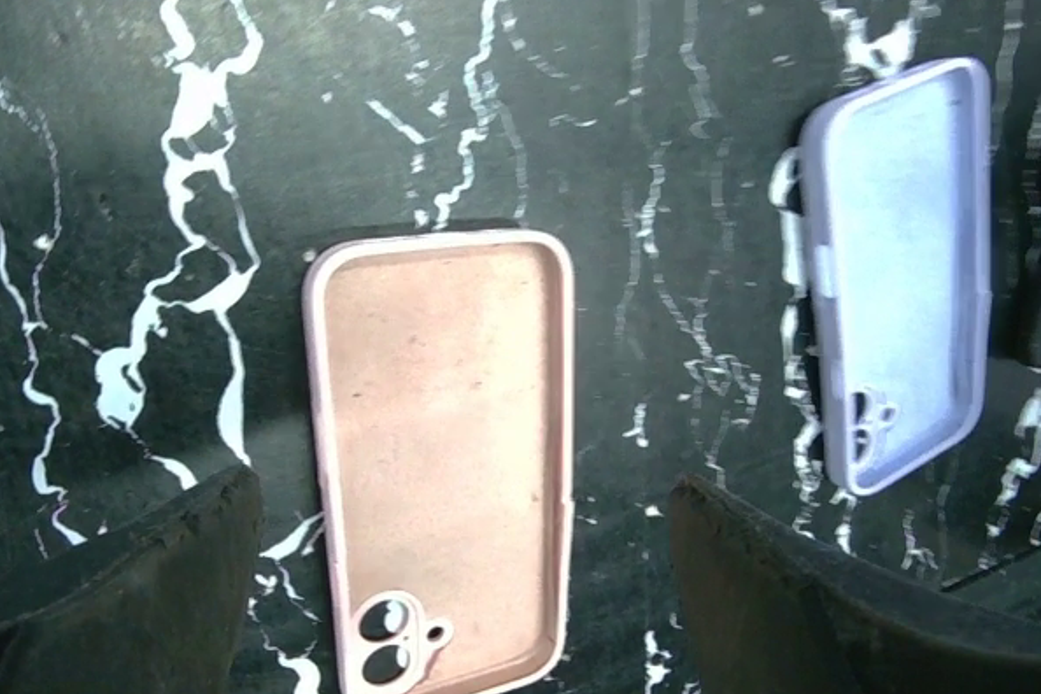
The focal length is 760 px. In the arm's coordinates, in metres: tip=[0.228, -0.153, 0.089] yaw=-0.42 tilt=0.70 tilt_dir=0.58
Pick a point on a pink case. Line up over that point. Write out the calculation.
Pink case: pixel (446, 458)
Spot straight below the gripper: (358, 387)
Error right in the image ≈ 0.025 m
Error up in the image ≈ -0.025 m
Image right, in the arm's axes = (cos(yaw), sin(yaw)) = (cos(-0.42), sin(-0.42)) = (0.913, -0.408)
Image up, in the arm's axes = (-sin(yaw), cos(yaw)) = (0.408, 0.913)
Move = error right × image right + error up × image up = 0.025 × (0.913, -0.408) + (-0.025) × (0.408, 0.913) = (0.013, -0.033) m
Target = tip + move = (0.228, -0.153) + (0.013, -0.033) = (0.241, -0.186) m
Distance to move = √(0.013² + (-0.033)²) = 0.035 m
Lined up to begin with (within 0.02 m)? 0.035 ≥ 0.02, so no
